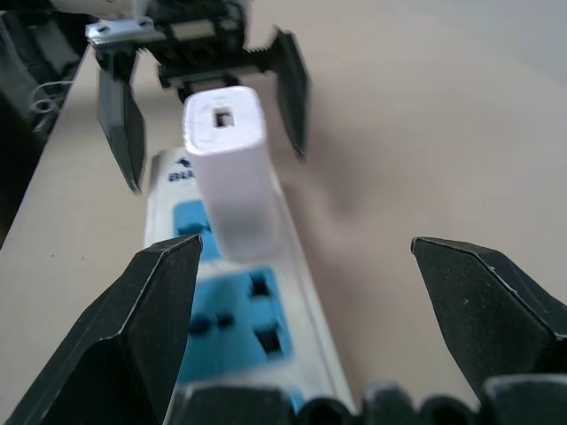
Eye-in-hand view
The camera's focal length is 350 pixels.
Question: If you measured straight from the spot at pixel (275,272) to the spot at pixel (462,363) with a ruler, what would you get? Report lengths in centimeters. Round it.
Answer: 7 cm

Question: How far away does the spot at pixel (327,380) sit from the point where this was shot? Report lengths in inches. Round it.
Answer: 4 in

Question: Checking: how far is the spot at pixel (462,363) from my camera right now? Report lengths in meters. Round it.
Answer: 0.08 m

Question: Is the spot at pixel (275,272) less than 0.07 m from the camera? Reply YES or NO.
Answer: NO

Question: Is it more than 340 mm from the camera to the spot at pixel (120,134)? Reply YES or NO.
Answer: NO

